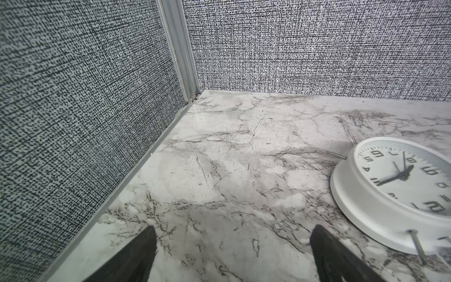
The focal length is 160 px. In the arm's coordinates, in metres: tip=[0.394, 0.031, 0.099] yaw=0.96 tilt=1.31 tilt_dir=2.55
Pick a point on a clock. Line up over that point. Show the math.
Clock: at (400, 186)
Spot straight below the gripper: (237, 276)
Error right in the image ≈ 0.171 m
Error up in the image ≈ 0.057 m
Image right, in the arm's axes = (cos(yaw), sin(yaw)) = (cos(0.96), sin(0.96)) = (0.574, 0.819)
Image up, in the arm's axes = (-sin(yaw), cos(yaw)) = (-0.819, 0.574)
Move = error right × image right + error up × image up = 0.171 × (0.574, 0.819) + 0.057 × (-0.819, 0.574) = (0.051, 0.173) m
Goal = tip + move = (0.394, 0.031) + (0.051, 0.173) = (0.445, 0.204) m
Length of the move = √(0.051² + 0.173²) = 0.180 m
Lined up before the move (within 0.02 m)? 0.180 ≥ 0.02, so no
